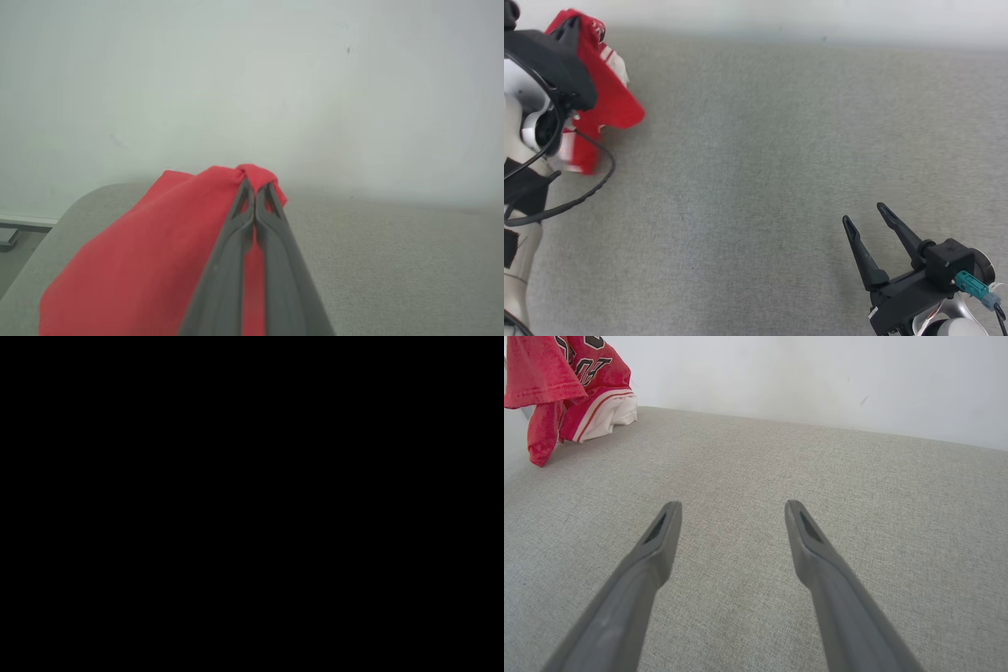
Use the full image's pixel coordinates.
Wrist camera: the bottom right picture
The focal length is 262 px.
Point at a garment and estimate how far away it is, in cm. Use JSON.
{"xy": [561, 360], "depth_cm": 30.1}
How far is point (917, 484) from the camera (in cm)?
25.7
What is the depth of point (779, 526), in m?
0.227
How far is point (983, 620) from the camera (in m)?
0.154
